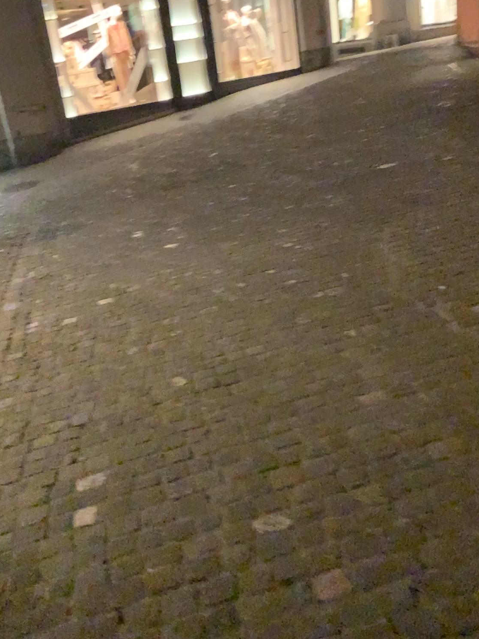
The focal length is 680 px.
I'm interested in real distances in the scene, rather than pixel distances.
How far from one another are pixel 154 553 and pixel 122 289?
8.82 ft

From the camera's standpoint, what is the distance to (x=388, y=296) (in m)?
3.46

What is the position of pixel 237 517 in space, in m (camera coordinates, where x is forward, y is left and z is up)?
(2.10, 0.00, -0.60)

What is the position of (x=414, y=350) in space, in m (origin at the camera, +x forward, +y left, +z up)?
(2.86, -0.73, -0.13)

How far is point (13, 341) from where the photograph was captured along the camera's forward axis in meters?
4.03

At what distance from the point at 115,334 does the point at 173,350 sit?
1.70 ft

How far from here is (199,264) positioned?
4674 mm

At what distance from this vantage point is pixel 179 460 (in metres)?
2.46

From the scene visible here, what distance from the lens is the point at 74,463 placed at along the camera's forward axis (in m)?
2.59

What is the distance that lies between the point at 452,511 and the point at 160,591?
0.83m

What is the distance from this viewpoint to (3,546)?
2.22 meters

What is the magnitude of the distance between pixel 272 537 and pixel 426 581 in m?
0.45

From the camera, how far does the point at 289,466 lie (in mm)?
2291

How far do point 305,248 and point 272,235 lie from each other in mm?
486

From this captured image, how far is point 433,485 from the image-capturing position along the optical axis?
2.05 meters

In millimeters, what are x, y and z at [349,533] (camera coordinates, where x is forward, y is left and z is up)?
(1942, -309, -597)

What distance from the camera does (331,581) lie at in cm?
179
